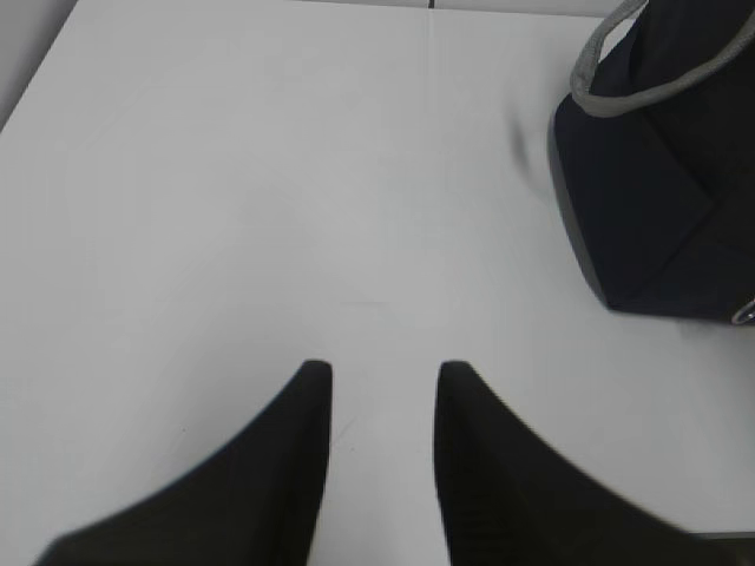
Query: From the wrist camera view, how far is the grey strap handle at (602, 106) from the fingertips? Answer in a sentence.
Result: The gap is 351 mm.
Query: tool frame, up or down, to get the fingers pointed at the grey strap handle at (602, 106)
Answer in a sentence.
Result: You'd move up.
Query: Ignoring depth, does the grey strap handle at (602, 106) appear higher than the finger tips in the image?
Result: Yes.
